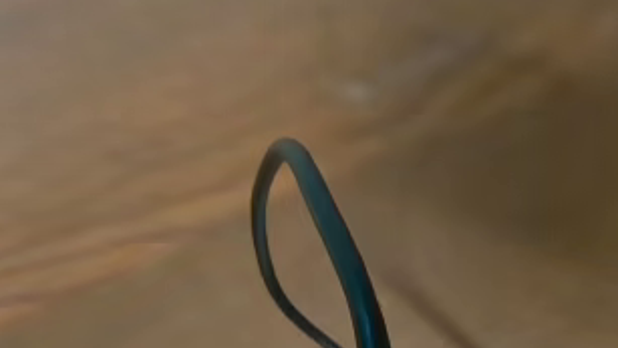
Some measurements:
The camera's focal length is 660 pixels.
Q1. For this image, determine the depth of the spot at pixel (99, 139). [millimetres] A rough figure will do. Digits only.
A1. 423

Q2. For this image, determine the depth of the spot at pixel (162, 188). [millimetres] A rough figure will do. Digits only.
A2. 394

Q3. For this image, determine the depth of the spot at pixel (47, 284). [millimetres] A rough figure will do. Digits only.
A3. 396

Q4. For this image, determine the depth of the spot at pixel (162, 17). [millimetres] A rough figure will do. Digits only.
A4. 444

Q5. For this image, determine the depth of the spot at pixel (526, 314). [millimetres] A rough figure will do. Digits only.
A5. 296

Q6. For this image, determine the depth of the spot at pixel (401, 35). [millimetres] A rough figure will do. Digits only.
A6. 377

